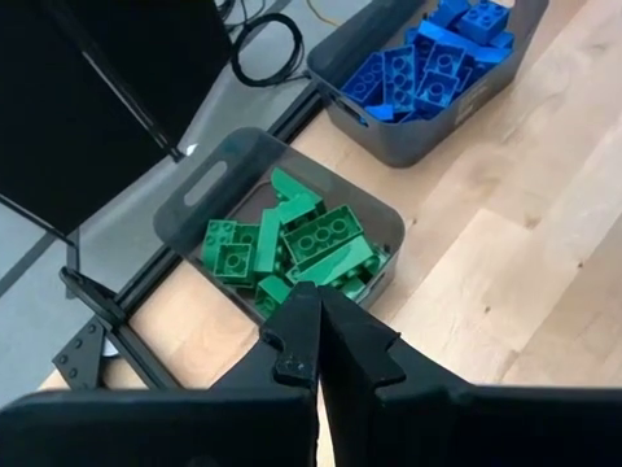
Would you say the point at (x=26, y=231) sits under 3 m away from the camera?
yes
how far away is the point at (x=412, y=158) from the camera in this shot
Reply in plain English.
Along the camera's viewing axis, the point at (x=412, y=158) is 0.426 m out.
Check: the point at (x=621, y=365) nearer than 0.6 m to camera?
yes
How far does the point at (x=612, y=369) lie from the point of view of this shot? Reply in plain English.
From the viewpoint of this photo, the point at (x=612, y=369) is 0.332 m away.
